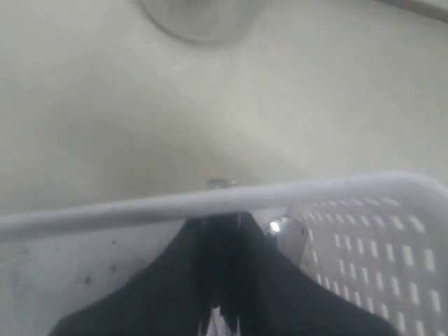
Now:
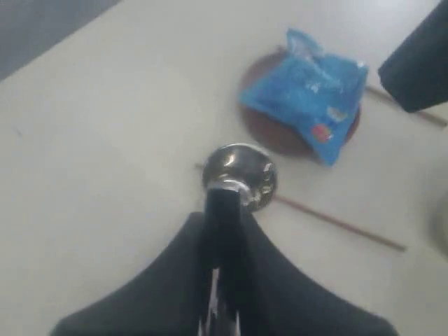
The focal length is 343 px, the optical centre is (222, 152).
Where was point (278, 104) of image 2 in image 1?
out of view
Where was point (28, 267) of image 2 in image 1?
out of view
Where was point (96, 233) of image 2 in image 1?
out of view
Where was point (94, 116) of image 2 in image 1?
out of view
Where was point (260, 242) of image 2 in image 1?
on the gripper
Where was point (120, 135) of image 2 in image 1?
out of view
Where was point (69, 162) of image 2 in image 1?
out of view
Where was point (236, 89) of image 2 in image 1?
out of view
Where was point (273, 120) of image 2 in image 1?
out of view
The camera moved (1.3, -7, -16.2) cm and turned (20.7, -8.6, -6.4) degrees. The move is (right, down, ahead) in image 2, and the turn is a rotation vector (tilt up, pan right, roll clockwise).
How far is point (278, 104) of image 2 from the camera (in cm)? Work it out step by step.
Match in image 1: out of view, so can't triangulate
Estimated depth ≈ 37.2 cm
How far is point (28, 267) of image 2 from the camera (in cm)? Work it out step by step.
Match in image 1: out of view, so can't triangulate
Estimated depth ≈ 32.1 cm
